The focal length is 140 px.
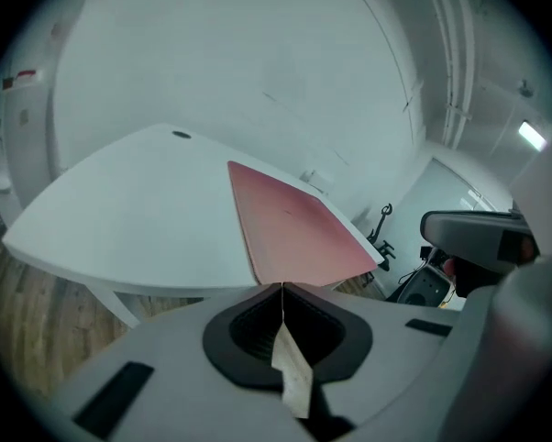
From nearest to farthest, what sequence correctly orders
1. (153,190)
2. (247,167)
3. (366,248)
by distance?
(153,190), (247,167), (366,248)

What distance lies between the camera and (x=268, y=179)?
0.45m

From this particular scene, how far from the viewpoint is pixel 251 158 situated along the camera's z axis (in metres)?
0.60

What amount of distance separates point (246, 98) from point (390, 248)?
271.4cm

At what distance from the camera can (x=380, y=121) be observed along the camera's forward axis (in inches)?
36.33

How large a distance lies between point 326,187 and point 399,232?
1.86 m

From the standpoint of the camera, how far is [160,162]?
0.21 m

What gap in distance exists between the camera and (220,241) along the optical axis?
16.8cm

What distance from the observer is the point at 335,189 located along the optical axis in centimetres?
130.9

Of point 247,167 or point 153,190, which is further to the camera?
point 247,167

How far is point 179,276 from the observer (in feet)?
0.36

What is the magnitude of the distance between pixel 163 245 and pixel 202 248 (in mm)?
42

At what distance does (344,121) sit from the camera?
2.674ft

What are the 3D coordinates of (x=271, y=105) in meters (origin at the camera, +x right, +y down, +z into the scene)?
(-0.024, -0.598, 0.595)

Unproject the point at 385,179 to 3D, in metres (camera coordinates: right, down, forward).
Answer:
(1.596, -0.608, 1.656)

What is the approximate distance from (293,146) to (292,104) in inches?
10.05

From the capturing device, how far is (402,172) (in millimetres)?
1777

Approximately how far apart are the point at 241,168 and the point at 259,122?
42.8 centimetres

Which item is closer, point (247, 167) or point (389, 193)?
point (247, 167)

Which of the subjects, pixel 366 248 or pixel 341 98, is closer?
pixel 366 248

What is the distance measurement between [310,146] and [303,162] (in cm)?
12.6

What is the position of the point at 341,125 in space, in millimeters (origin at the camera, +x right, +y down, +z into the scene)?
(475, -700, 830)

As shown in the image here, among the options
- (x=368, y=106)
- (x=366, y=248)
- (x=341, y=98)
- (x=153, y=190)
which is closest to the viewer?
(x=153, y=190)
